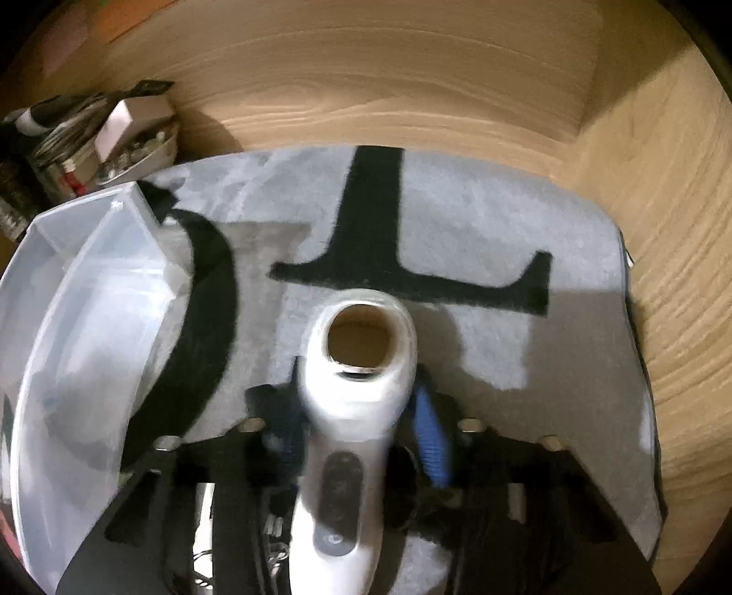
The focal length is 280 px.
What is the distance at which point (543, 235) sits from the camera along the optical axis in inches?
6.40

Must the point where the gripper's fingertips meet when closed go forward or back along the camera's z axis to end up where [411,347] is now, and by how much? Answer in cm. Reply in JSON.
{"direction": "back", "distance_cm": 2.9}

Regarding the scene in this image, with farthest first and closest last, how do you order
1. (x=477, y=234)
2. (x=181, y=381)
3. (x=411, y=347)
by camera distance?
(x=477, y=234), (x=181, y=381), (x=411, y=347)

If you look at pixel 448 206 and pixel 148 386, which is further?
pixel 448 206

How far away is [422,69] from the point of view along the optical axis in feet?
0.587

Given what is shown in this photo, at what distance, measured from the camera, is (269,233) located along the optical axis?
17.4cm

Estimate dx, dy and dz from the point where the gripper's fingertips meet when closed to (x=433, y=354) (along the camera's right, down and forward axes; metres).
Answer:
(0.035, -0.013, 0.001)

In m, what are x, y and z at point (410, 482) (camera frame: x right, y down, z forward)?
(0.021, 0.073, 0.098)

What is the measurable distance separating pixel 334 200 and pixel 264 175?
2.80 inches

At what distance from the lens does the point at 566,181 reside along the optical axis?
0.214 metres

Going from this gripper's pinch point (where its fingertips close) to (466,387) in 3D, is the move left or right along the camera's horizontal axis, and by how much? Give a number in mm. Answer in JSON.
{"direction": "right", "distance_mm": 49}

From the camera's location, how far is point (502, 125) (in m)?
0.206

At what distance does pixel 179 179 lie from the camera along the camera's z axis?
212mm

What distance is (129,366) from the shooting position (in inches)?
4.89

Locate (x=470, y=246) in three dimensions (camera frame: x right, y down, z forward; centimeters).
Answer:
(7.0, -3.6, 16.5)

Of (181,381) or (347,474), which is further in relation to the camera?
(181,381)

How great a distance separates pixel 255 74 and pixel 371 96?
0.385 feet

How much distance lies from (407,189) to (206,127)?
0.803 ft

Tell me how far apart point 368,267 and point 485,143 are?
0.196 m

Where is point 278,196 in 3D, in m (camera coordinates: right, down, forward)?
(-0.059, -0.079, 0.192)

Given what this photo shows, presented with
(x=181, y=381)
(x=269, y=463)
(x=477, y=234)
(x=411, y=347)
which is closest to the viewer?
(x=269, y=463)

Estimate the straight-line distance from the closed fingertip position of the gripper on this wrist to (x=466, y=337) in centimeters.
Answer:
5.7

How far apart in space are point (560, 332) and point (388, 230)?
12.2 cm

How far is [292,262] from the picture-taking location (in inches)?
6.35

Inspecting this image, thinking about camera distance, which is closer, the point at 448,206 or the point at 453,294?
the point at 453,294

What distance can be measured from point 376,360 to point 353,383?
1.4cm

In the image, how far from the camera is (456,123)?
217 millimetres
